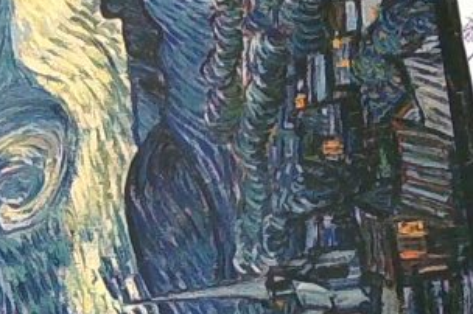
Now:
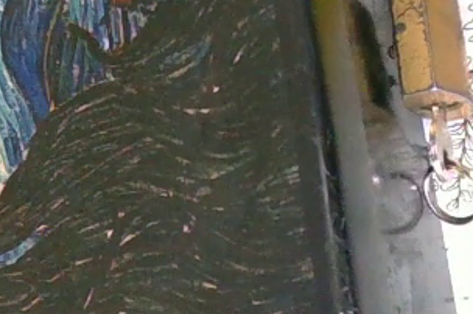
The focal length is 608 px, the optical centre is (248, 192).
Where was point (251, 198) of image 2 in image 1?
out of view
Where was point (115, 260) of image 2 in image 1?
out of view
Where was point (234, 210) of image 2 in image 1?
out of view
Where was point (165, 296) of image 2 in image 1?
out of view
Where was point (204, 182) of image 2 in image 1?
out of view
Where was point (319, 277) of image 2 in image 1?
out of view
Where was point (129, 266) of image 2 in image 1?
out of view
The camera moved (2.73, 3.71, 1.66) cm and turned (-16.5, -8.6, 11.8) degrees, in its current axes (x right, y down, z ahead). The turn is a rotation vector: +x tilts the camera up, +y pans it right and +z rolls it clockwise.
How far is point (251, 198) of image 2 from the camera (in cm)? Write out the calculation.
Same point in image 1: out of view, so can't triangulate
Estimated depth ≈ 8.7 cm
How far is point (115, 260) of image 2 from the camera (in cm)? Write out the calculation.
Same point in image 1: out of view, so can't triangulate
Estimated depth ≈ 9.7 cm
